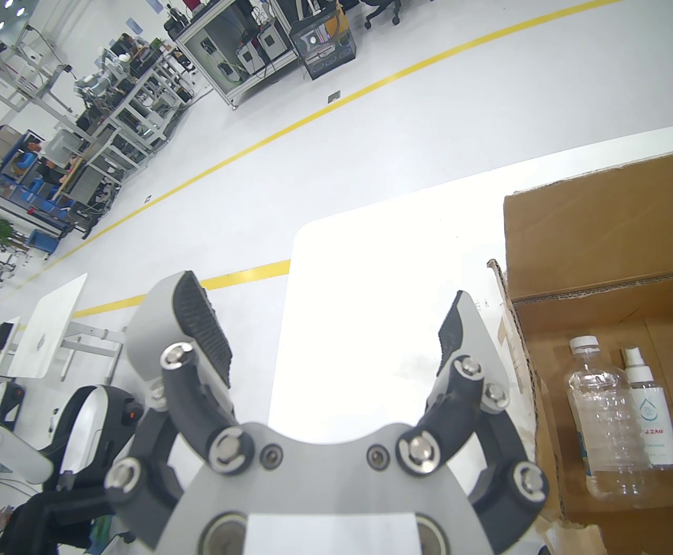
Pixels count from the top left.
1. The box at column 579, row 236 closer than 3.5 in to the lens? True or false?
false
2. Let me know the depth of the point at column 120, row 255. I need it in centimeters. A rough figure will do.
The camera is 290 cm from the point at column 120, row 255.
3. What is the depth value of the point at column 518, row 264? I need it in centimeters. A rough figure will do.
It's about 23 cm away.
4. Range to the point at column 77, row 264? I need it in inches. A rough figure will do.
The point at column 77, row 264 sits about 144 in away.
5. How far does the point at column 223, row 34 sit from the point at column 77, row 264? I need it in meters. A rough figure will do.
Somewhere around 3.81 m.
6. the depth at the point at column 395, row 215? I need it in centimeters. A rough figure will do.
Roughly 56 cm from the viewpoint.
